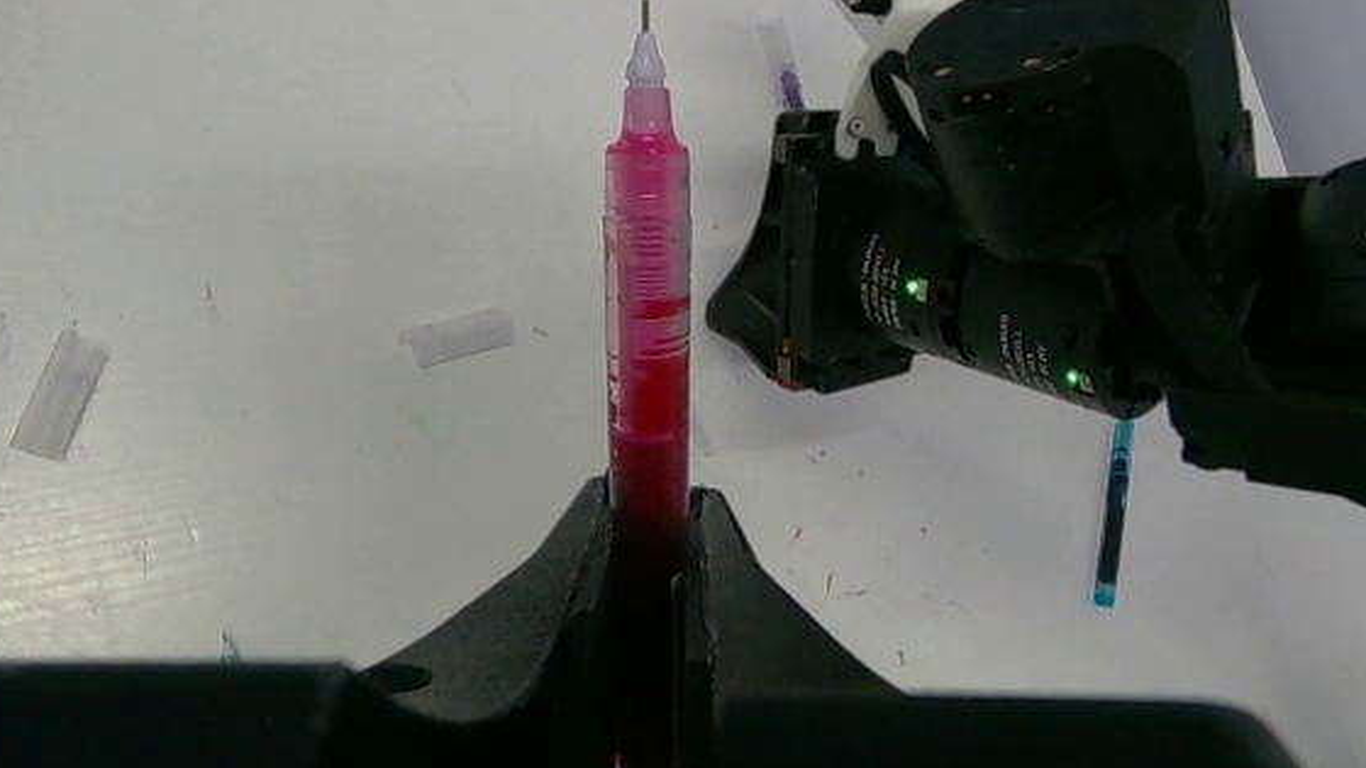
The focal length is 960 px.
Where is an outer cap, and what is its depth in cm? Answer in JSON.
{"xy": [59, 398], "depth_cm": 32.1}
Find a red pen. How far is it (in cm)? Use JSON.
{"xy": [647, 288], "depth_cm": 10.3}
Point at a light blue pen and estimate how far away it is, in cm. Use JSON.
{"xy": [1115, 520], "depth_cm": 52.7}
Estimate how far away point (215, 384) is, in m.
0.344
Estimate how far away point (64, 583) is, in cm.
30.9
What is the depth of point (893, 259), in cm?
30.7
